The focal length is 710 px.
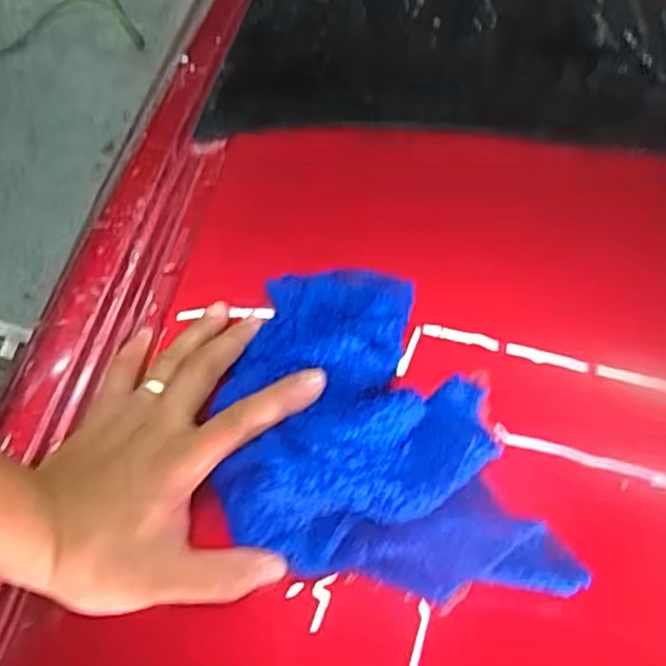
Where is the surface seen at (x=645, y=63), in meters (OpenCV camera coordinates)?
(0.280, -0.241, 0.637)

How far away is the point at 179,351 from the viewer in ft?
1.374

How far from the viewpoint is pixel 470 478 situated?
382 millimetres

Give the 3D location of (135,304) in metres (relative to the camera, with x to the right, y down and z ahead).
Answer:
(-0.132, -0.019, 0.475)

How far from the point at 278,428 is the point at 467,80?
0.373 m

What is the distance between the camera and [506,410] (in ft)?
3.318

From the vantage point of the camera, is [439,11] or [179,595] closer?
[179,595]

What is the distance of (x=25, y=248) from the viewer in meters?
2.208

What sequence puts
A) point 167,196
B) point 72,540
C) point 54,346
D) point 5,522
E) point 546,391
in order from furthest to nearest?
point 546,391 > point 167,196 > point 54,346 > point 72,540 > point 5,522

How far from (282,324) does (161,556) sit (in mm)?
145

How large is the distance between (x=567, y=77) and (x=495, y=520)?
40.8 cm

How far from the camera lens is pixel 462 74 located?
0.599 m

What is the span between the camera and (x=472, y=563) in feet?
1.211

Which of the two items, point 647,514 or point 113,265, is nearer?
point 113,265

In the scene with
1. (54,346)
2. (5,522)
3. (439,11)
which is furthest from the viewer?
(439,11)

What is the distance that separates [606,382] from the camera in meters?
0.980

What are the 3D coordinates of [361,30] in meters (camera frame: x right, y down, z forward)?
(0.026, -0.283, 0.663)

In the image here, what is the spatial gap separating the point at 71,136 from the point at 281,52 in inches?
74.08

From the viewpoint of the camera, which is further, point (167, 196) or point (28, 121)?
point (28, 121)

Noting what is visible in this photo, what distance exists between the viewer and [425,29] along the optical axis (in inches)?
25.33

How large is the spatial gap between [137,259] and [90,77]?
2099 mm

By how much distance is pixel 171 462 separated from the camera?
36.6 cm

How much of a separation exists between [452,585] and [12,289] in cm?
209.8
